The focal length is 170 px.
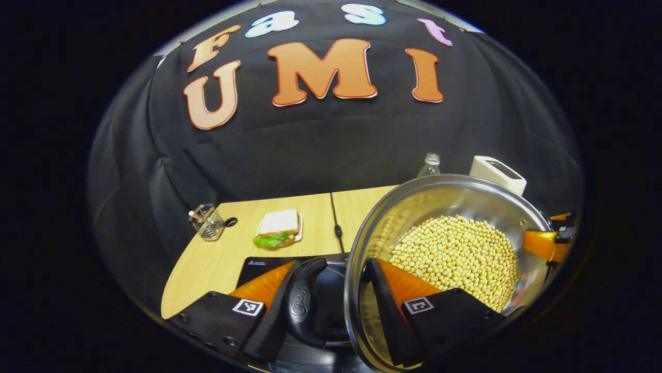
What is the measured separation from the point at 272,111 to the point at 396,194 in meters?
0.49

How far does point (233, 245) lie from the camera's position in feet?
1.24

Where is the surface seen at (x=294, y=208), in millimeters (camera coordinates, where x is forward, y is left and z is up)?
(522, 113, -74)

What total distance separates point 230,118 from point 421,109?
0.67m

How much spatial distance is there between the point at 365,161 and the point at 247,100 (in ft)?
1.60

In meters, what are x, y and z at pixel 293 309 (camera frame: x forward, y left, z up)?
(0.068, 0.021, -0.078)

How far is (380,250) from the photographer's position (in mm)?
157

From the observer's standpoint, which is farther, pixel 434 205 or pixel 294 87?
pixel 294 87

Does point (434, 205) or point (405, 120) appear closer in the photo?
point (434, 205)

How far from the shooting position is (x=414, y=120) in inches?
18.91

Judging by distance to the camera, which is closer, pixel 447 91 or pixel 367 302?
pixel 367 302

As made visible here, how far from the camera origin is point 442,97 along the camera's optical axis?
1.326ft

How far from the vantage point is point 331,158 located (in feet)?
1.94

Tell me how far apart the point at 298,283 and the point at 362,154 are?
0.55 meters

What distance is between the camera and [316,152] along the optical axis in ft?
1.88

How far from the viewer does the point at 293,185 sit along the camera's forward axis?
649mm

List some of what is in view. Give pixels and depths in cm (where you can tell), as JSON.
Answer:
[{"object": "small wire basket", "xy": [207, 221]}, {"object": "sandwich", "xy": [279, 228], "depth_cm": 37.9}, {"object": "black cable", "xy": [335, 217]}]

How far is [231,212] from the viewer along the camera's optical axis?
0.53 meters
